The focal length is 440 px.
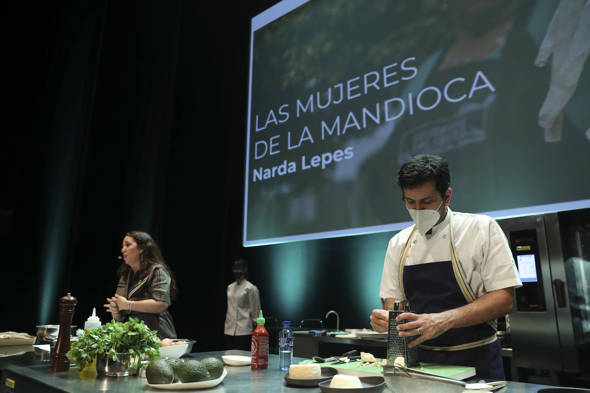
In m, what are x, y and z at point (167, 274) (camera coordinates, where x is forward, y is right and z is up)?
(2.62, -0.76, -0.47)

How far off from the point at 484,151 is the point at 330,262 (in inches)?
71.4

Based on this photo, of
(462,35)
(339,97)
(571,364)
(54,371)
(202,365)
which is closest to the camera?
(202,365)

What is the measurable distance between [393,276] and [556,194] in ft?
4.91

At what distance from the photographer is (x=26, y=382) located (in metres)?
1.29

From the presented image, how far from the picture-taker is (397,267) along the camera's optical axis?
1.75 metres

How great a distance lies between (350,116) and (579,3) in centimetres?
171

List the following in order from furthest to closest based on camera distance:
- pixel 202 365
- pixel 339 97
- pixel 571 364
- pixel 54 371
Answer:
pixel 339 97, pixel 571 364, pixel 54 371, pixel 202 365

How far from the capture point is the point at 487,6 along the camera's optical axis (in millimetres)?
3044

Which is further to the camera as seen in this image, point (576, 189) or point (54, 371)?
point (576, 189)

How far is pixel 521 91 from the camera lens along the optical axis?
2814 mm

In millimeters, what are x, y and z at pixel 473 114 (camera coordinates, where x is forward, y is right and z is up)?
(2997, 1220, 560)

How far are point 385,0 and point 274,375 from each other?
3.30 meters

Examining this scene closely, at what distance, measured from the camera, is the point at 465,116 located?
3030 mm

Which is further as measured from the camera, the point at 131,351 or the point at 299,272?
the point at 299,272

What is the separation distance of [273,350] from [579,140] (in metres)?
3.33

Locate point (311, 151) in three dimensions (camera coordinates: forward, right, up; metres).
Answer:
(3.95, 0.15, 0.41)

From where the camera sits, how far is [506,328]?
9.23 ft

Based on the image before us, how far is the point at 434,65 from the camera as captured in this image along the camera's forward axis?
10.6 feet

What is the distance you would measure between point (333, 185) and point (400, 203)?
65cm

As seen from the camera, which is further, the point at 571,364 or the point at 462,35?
the point at 462,35

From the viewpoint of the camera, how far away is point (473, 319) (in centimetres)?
139

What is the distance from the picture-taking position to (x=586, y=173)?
253cm
